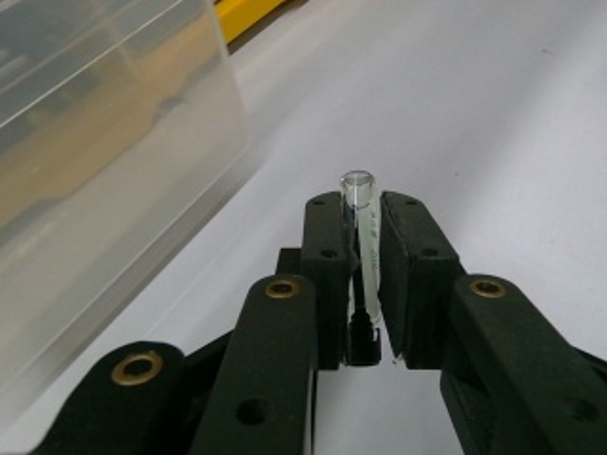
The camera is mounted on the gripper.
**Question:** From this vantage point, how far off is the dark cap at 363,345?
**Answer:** 9.0 cm

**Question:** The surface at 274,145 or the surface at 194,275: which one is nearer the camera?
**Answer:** The surface at 194,275

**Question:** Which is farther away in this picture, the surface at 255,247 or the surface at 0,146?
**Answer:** The surface at 255,247

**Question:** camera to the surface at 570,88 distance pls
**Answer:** 18.3 cm

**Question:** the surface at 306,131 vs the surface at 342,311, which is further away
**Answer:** The surface at 306,131

